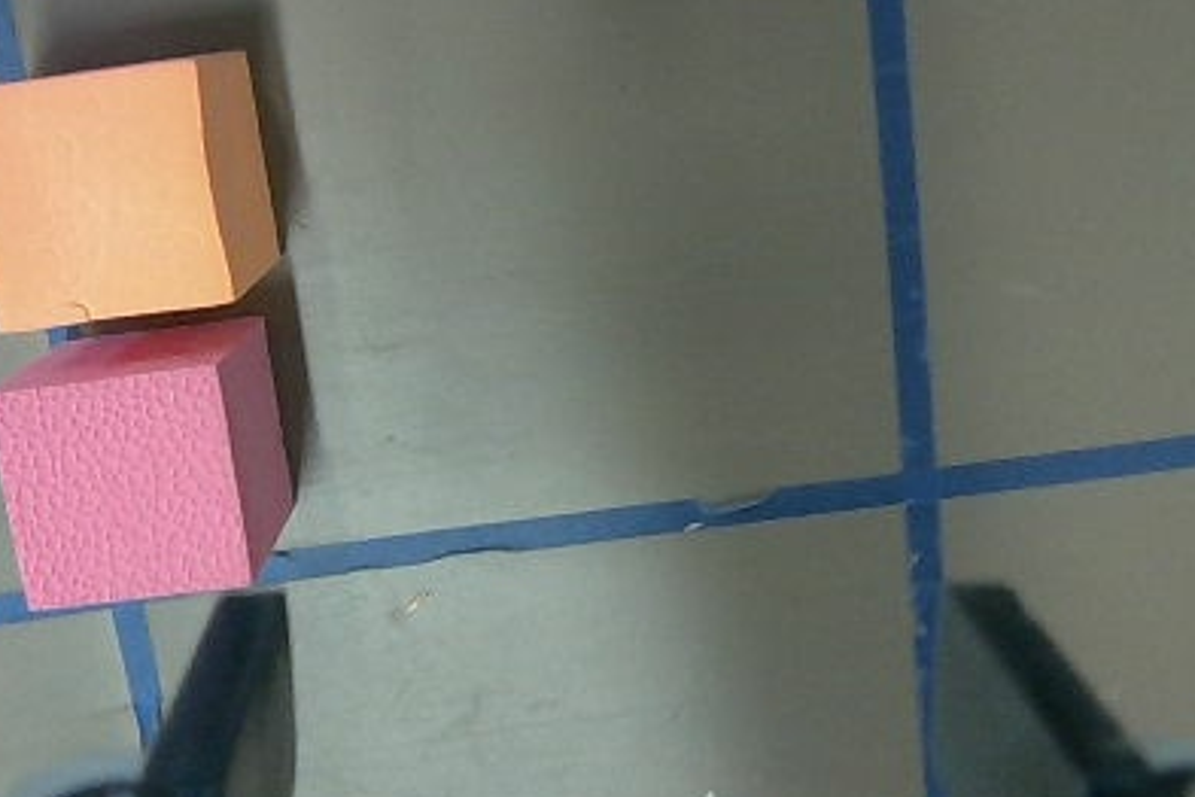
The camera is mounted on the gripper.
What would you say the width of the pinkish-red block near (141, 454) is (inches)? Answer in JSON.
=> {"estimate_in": 3.0}
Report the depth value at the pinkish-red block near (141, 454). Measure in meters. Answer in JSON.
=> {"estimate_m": 0.361}
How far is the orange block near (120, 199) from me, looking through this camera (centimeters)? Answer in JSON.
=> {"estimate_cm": 34.7}
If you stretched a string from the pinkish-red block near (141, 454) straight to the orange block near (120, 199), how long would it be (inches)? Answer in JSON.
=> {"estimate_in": 2.6}
